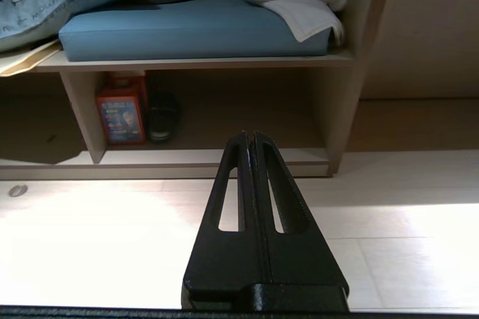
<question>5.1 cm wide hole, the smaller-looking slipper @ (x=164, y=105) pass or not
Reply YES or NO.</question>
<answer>NO</answer>
